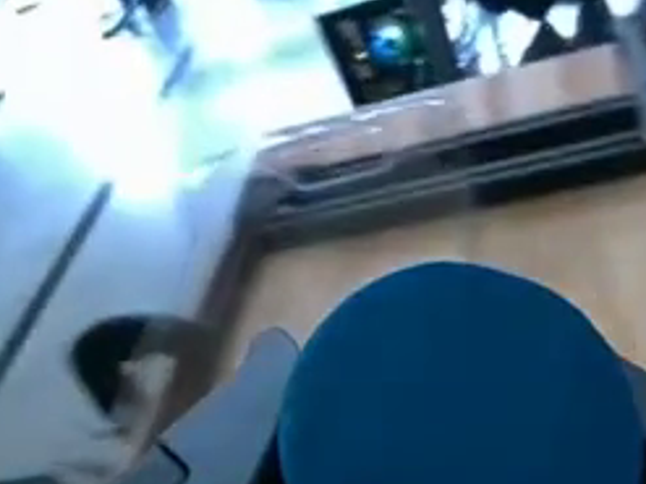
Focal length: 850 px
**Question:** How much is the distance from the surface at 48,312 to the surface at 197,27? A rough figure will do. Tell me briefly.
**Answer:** 1.8 meters

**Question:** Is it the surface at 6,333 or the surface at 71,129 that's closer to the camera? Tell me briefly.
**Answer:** Going with the surface at 6,333.

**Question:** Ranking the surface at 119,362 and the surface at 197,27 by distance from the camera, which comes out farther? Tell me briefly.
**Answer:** Looks like the surface at 197,27.

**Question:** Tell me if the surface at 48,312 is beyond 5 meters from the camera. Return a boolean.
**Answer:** False

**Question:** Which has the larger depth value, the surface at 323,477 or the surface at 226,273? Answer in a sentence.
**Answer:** That's the surface at 226,273.

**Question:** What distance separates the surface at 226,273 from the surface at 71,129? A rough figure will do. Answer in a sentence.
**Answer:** I'd say 3.2 meters.

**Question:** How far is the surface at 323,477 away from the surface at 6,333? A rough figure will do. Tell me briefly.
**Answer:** Roughly 2.5 meters in a straight line.

